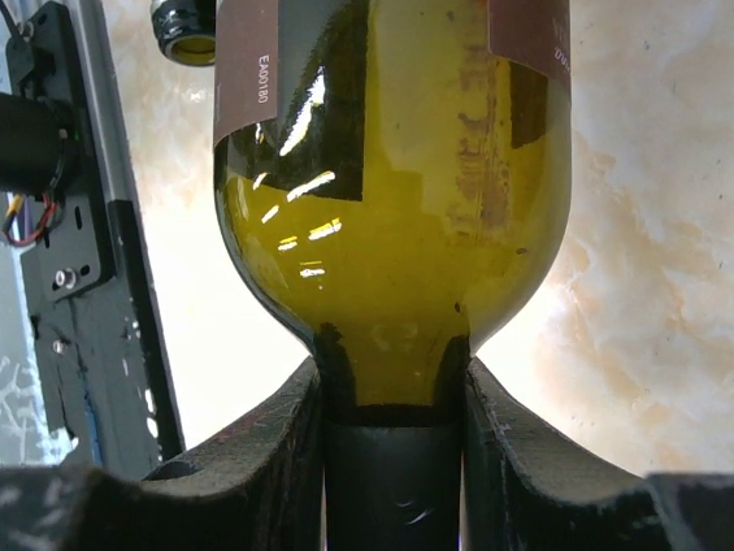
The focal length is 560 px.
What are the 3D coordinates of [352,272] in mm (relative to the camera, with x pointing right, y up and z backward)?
(-2, 1, -95)

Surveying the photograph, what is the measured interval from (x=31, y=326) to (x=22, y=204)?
8.8 centimetres

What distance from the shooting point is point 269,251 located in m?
0.101

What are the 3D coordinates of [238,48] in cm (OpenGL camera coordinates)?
(-2.2, 3.9, -9.9)

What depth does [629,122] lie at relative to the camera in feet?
0.646

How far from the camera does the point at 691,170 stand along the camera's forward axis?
185 mm

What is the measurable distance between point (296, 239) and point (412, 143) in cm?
2.5

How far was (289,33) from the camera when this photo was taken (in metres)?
0.092

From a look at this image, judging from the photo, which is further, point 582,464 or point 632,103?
point 632,103

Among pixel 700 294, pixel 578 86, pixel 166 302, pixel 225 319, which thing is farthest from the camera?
pixel 166 302

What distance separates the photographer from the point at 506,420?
3.69 inches

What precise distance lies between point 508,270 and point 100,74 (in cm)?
37.8

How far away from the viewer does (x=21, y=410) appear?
0.432 m

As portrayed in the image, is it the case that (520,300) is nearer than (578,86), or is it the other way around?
(520,300)

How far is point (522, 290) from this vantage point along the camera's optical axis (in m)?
0.102

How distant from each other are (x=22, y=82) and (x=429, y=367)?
0.426 metres

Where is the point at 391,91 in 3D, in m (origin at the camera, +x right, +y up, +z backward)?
(0.004, 0.029, -0.089)

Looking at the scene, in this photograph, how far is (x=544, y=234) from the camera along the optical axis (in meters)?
0.099

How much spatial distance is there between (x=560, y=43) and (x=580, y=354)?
0.450 ft

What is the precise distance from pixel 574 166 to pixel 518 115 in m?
0.128

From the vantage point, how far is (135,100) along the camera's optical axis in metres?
0.366

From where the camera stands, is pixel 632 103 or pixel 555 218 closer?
pixel 555 218

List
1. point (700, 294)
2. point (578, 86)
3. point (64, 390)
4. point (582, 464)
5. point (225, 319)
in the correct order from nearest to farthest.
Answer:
point (582, 464) → point (700, 294) → point (578, 86) → point (225, 319) → point (64, 390)
